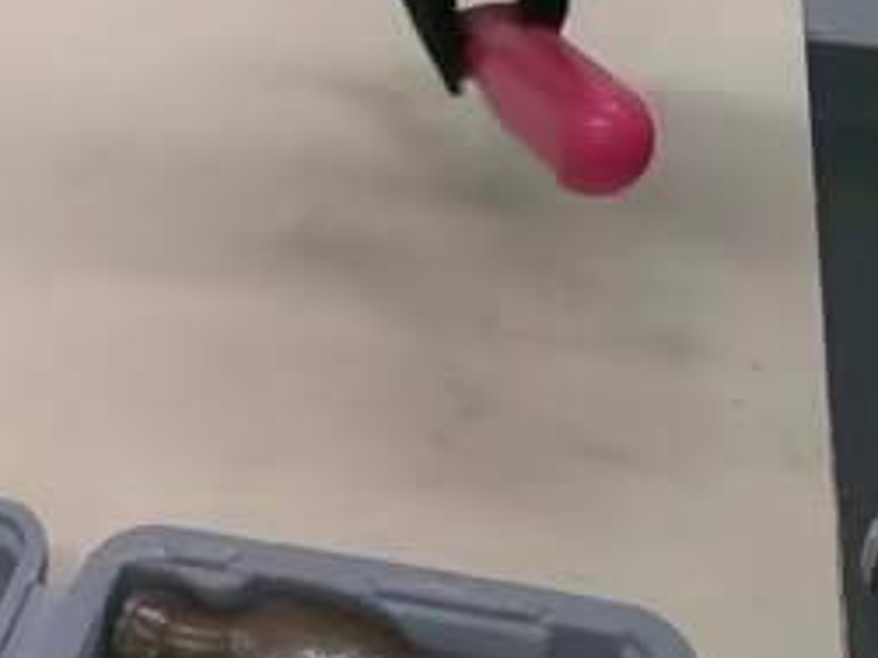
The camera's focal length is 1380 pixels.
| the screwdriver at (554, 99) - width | 2.4 cm |
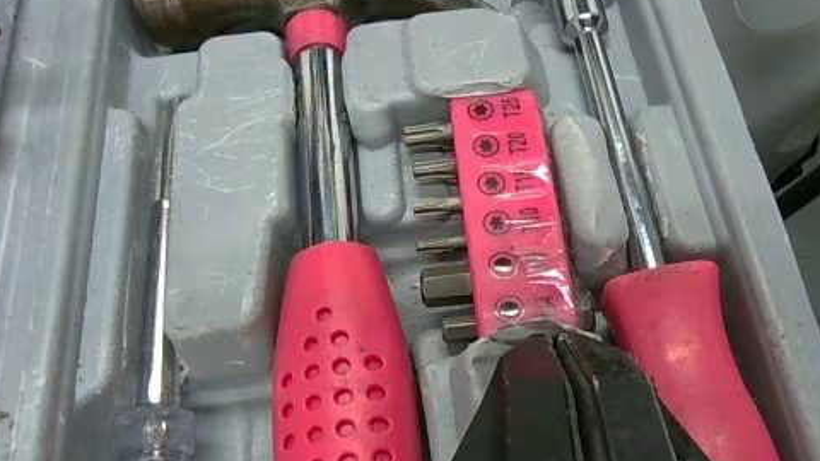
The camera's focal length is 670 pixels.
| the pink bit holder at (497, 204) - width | 1.5 cm |
